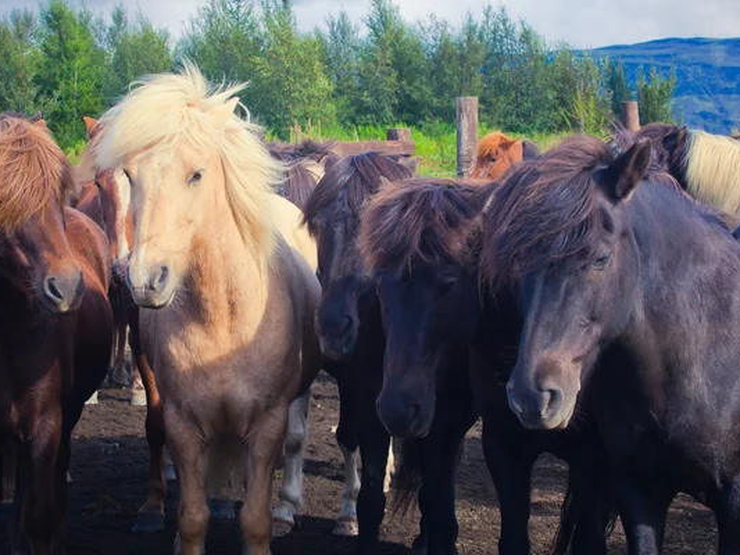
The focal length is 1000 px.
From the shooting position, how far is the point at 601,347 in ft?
10.9

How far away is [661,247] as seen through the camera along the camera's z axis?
3.44m

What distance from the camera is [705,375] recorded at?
11.3 ft

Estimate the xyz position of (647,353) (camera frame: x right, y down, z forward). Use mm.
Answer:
(949, 259, 3404)

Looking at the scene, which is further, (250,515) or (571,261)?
(250,515)

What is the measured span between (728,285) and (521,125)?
88.6ft

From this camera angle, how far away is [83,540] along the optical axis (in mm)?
5365

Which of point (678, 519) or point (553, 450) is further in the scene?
point (678, 519)

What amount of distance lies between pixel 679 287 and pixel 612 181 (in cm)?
47

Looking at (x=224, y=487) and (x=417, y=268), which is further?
(x=224, y=487)

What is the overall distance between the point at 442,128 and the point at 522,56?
6.74 m

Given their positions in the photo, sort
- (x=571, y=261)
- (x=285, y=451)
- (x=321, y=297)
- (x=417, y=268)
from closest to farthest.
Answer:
(x=571, y=261)
(x=417, y=268)
(x=321, y=297)
(x=285, y=451)

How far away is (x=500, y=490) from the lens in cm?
401

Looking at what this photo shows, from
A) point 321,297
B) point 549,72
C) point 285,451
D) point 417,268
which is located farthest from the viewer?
point 549,72

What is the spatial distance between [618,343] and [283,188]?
3910 millimetres

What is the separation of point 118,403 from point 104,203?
3.10m

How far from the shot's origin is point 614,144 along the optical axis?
3894mm

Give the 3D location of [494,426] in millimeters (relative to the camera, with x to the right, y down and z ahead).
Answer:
(500, 598, 3993)

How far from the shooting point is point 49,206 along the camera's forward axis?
14.2 ft

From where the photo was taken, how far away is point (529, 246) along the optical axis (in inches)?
128

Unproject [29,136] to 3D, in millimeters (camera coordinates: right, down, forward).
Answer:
(-1530, -634, 4498)

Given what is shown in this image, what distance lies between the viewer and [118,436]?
782cm

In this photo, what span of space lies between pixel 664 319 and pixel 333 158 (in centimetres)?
316
